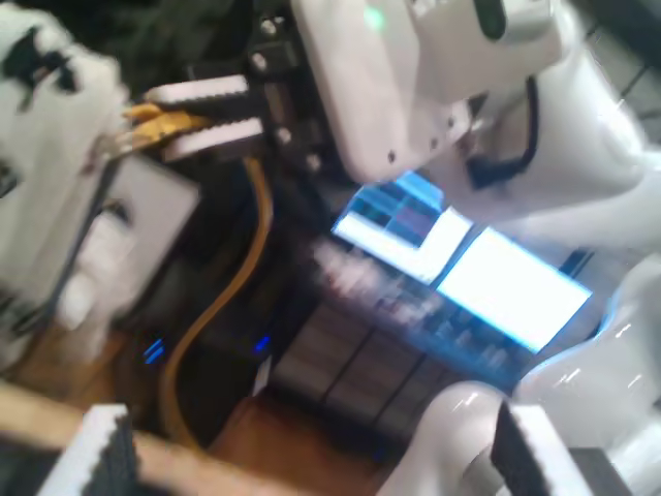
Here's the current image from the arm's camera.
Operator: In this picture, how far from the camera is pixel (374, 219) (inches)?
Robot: about 74.2 in
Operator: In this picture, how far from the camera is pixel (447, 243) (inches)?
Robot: about 76.7 in
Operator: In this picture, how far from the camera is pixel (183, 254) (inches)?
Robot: about 86.2 in
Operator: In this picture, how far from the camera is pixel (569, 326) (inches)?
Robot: about 82.7 in
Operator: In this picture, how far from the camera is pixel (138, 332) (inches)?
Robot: about 80.4 in
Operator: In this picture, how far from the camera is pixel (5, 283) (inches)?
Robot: about 42.3 in
